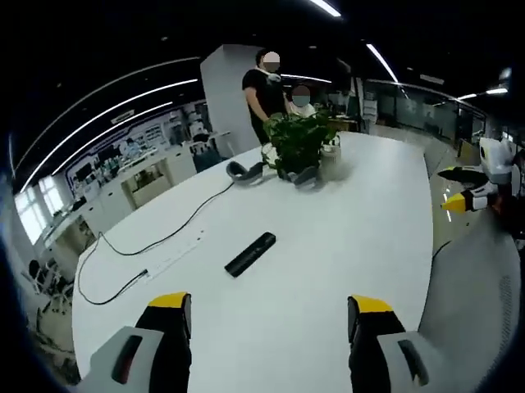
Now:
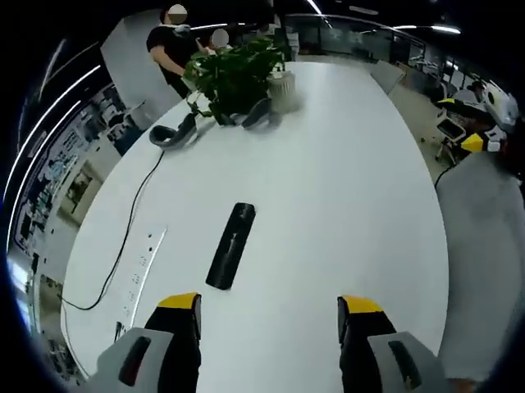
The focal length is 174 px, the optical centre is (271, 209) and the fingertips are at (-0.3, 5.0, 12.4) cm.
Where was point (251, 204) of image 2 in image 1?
[275, 235]
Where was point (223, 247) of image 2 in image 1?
[246, 253]
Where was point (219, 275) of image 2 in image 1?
[235, 267]
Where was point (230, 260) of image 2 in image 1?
[247, 262]
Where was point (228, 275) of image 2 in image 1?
[241, 269]
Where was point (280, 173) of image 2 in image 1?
[305, 222]
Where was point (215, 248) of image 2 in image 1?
[240, 251]
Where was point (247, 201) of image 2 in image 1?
[273, 233]
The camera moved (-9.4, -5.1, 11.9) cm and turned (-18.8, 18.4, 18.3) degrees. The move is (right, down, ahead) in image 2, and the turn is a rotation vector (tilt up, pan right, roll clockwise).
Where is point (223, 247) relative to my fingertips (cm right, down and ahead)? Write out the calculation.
In image 1: (246, 253)
Lens distortion: small
Corrected for the turn = (246, 253) rotated by (18.8, -18.4, -18.3) degrees = (194, 212)
Disparity in y = 212 − 247 = -35 px
Pixels from centre = 212 − 209 = 3 px
Depth = (focal length × move down − pixels from centre × move ahead) / disparity = (174 × (-5.1) − 3 × 11.9) / (-35) = (-887.4 − 35.7) / (-35) = -923.1 / (-35) = 26.4 cm
Right of the camera ≈ -7.5 cm
Down from the camera ≈ 6.0 cm
From the fingertips = (right, down, depth) − fingertips = (-7.5, 6.0, 26.4) − (-0.3, 5.0, 12.4) = (-7.2, 1.0, 14.0) cm
Between the fingers? no
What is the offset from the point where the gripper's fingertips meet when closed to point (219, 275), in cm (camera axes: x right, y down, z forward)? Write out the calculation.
In image 1: (235, 267)
Lens distortion: small
Corrected for the turn = (235, 267) rotated by (18.8, -18.4, -18.3) degrees = (188, 229)
Disparity in y = 229 − 275 = -46 px
Pixels from centre = 229 − 209 = 20 px
Depth = (focal length × move down − pixels from centre × move ahead) / disparity = (174 × (-5.1) − 20 × 11.9) / (-46) = (-887.4 − 238) / (-46) = -1125.4 / (-46) = 24.5 cm
Right of the camera ≈ -8.0 cm
Down from the camera ≈ 10.1 cm
From the fingertips = (right, down, depth) − fingertips = (-8.0, 10.1, 24.5) − (-0.3, 5.0, 12.4) = (-7.7, 5.1, 12.1) cm
Between the fingers? no
